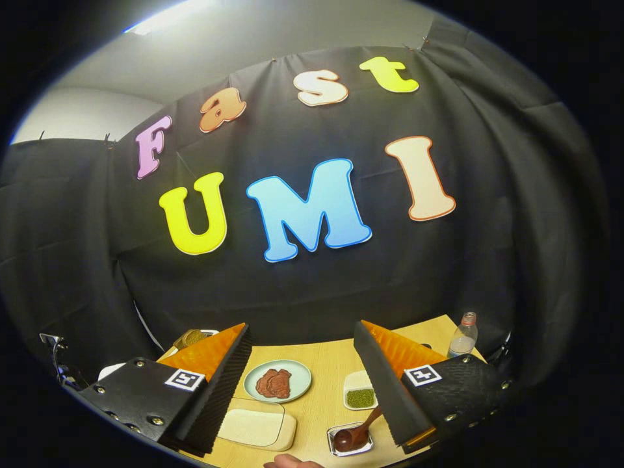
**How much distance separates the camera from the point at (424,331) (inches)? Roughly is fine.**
21 inches.

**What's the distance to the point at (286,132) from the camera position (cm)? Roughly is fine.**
64 centimetres.

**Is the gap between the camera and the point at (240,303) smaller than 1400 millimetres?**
Yes.

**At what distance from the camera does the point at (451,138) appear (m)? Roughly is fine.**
0.56 metres.

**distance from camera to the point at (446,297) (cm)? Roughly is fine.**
60 centimetres.

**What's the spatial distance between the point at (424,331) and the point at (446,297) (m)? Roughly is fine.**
0.18 metres.

